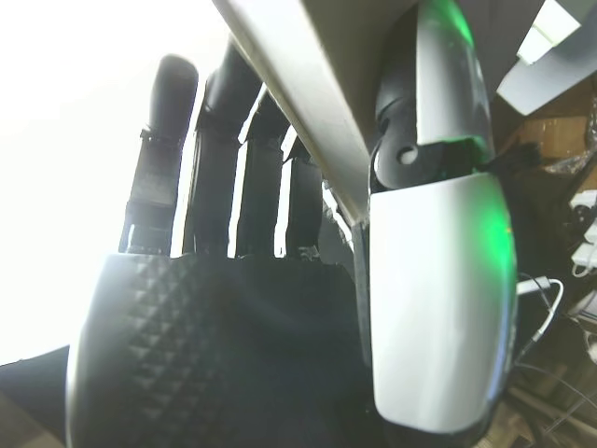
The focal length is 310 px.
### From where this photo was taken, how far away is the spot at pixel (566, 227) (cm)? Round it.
Roughly 85 centimetres from the viewpoint.

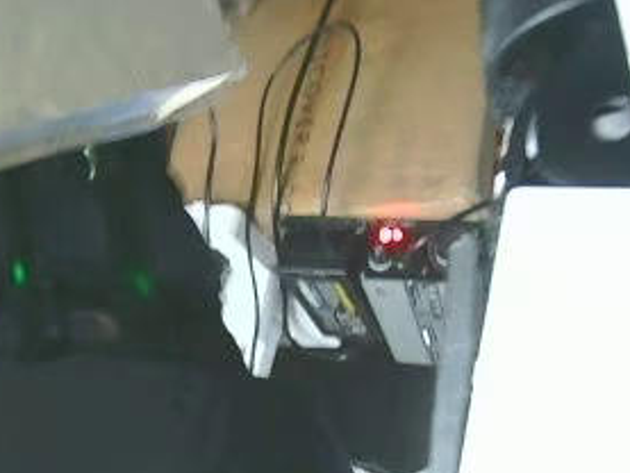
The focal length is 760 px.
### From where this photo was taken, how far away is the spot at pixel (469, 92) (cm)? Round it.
Roughly 61 centimetres from the viewpoint.

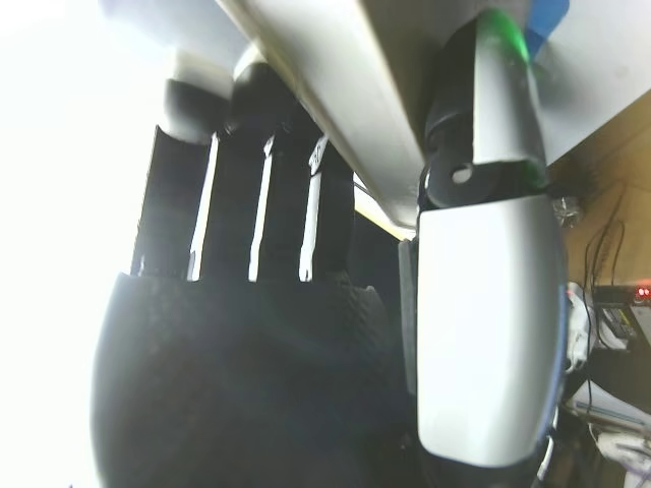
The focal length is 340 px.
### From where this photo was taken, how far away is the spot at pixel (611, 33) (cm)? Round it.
Roughly 37 centimetres from the viewpoint.

